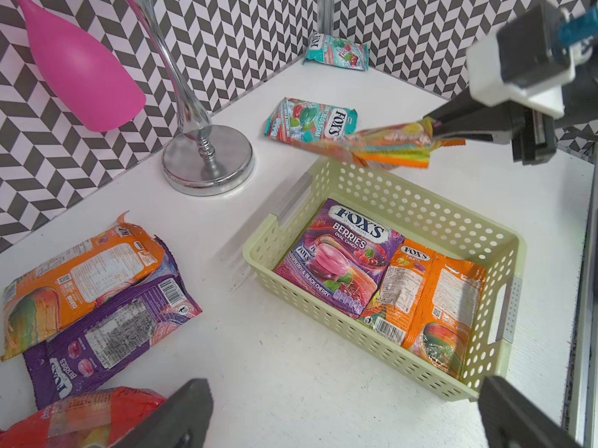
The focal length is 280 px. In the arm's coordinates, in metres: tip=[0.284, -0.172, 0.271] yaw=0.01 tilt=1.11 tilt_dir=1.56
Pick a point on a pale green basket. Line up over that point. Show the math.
Pale green basket: at (435, 222)
Spot straight below the gripper: (319, 428)
Offset right in the image ≈ 0.159 m
Offset up in the image ≈ 0.225 m
Image right, in the arm's axes = (cos(yaw), sin(yaw)) = (cos(0.01), sin(0.01)) = (1.000, 0.010)
Image up, in the arm's axes = (-sin(yaw), cos(yaw)) = (-0.010, 1.000)
Move = offset right * image right + offset up * image up = 0.159 * (1.000, 0.010) + 0.225 * (-0.010, 1.000) = (0.157, 0.227) m
Target = tip + move = (0.284, -0.172) + (0.157, 0.227) = (0.441, 0.055) m
Length of the move = sqrt(0.157^2 + 0.227^2) = 0.276 m
Lined up before moving (within 0.02 m)? 0.276 >= 0.02, so no
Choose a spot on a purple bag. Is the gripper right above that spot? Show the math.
Purple bag: at (72, 362)
Spot straight below the gripper: (319, 428)
Offset right in the image ≈ -0.265 m
Offset up in the image ≈ 0.053 m
Image right, in the arm's axes = (cos(yaw), sin(yaw)) = (cos(0.01), sin(0.01)) = (1.000, 0.010)
Image up, in the arm's axes = (-sin(yaw), cos(yaw)) = (-0.010, 1.000)
Move = offset right * image right + offset up * image up = -0.265 * (1.000, 0.010) + 0.053 * (-0.010, 1.000) = (-0.266, 0.050) m
Target = tip + move = (0.284, -0.172) + (-0.266, 0.050) = (0.018, -0.122) m
Length of the move = sqrt((-0.266)^2 + 0.050^2) = 0.271 m
Lined up (within 0.02 m)? 0.271 >= 0.02, so no
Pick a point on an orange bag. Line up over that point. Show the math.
Orange bag: at (52, 295)
Spot straight below the gripper: (319, 428)
Offset right in the image ≈ -0.296 m
Offset up in the image ≈ 0.109 m
Image right, in the arm's axes = (cos(yaw), sin(yaw)) = (cos(0.01), sin(0.01)) = (1.000, 0.010)
Image up, in the arm's axes = (-sin(yaw), cos(yaw)) = (-0.010, 1.000)
Move = offset right * image right + offset up * image up = -0.296 * (1.000, 0.010) + 0.109 * (-0.010, 1.000) = (-0.297, 0.106) m
Target = tip + move = (0.284, -0.172) + (-0.297, 0.106) = (-0.013, -0.066) m
Length of the move = sqrt((-0.297)^2 + 0.106^2) = 0.315 m
Lined up before moving (within 0.02 m)? 0.315 >= 0.02, so no
